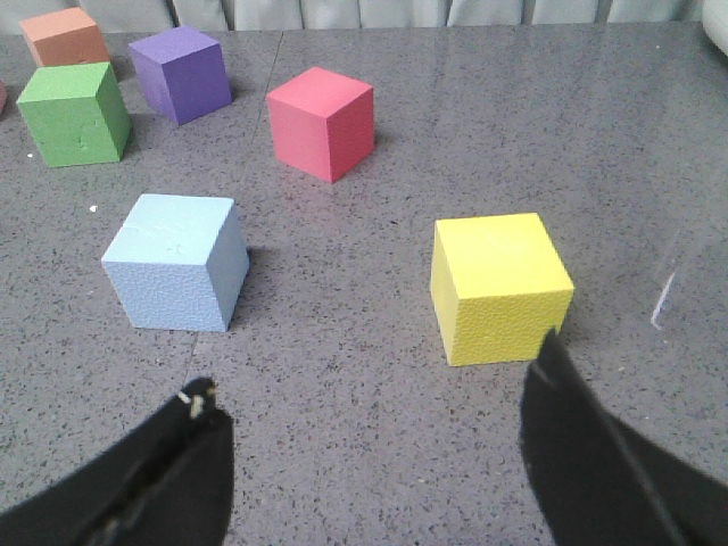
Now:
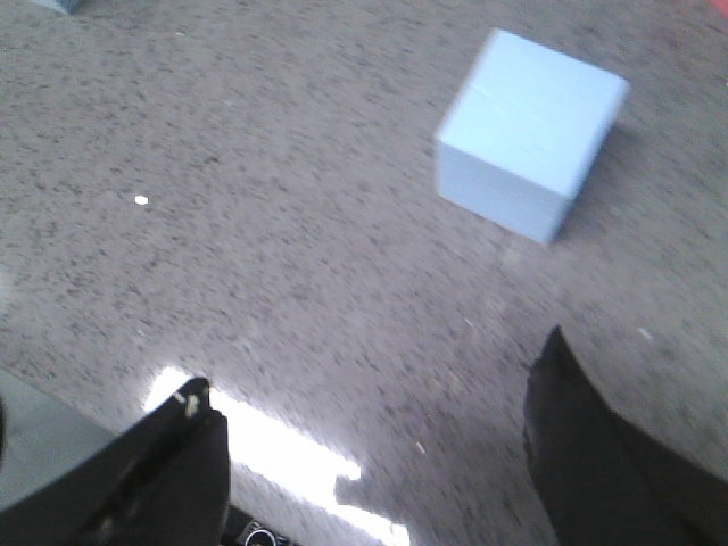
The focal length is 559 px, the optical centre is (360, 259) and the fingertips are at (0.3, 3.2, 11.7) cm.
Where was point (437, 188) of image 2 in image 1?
[130, 323]
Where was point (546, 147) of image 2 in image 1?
[186, 244]
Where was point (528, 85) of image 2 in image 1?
[166, 217]
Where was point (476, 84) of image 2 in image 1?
[126, 224]
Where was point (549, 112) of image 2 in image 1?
[185, 226]
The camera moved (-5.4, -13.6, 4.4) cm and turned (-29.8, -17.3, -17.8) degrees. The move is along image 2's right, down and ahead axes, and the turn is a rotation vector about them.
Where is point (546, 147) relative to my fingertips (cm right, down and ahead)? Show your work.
Same point in image 1: (186, 244)
Lens distortion: small
Corrected for the turn = (186, 244) rotated by (29.8, 17.3, 17.8) degrees = (411, -106)
Parallax in y = -106 - 147 = -253 px
Pixels from centre = -106 - 259 = -365 px
Depth = (focal length · move down - pixels from centre · move ahead) / parallax = (559 · (-13.6) - (-365) · 4.4) / (-253) = (-7602.4 - (-1606)) / (-253) = -5996.4 / (-253) = 23.7 cm
Right of the camera = (x - centre x) · depth / focal length = (546 - 360) · 23.7 / 559 = 7.9 cm
Down from the camera = (y - centre y) · depth / focal length = (147 - 259) · 23.7 / 559 = -4.7 cm
From the fingertips = (right, down, depth) - fingertips = (7.9, -4.7, 23.7) - (0.3, 3.2, 11.7) = (7.6, -7.9, 12.0) cm
Between the fingers? no
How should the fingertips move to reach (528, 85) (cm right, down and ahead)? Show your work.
Same point in image 1: (166, 217)
Lens distortion: small
Corrected for the turn = (166, 217) rotated by (29.8, 17.3, 17.8) degrees = (397, -148)
Parallax in y = -148 - 85 = -233 px
Pixels from centre = -148 - 259 = -407 px
Depth = (focal length · move down - pixels from centre · move ahead) / parallax = (559 · (-13.6) - (-407) · 4.4) / (-233) = (-7602.4 - (-1790.8)) / (-233) = -5811.6 / (-233) = 24.9 cm
Right of the camera = (x - centre x) · depth / focal length = (528 - 360) · 24.9 / 559 = 7.5 cm
Down from the camera = (y - centre y) · depth / focal length = (85 - 259) · 24.9 / 559 = -7.8 cm
From the fingertips = (right, down, depth) - fingertips = (7.5, -7.8, 24.9) - (0.3, 3.2, 11.7) = (7.2, -11.0, 13.2) cm
Between the fingers? no
